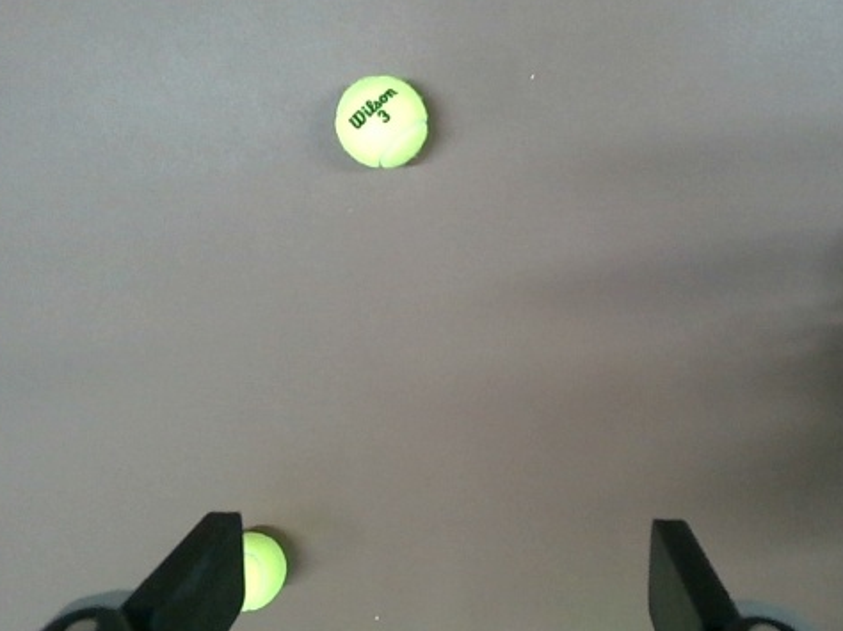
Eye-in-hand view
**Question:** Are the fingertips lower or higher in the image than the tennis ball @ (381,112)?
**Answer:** lower

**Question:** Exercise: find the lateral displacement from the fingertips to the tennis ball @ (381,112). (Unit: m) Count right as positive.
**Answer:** -0.069

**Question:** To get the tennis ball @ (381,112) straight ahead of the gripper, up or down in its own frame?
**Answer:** up

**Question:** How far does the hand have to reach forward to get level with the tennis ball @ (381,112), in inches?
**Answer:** 13.7

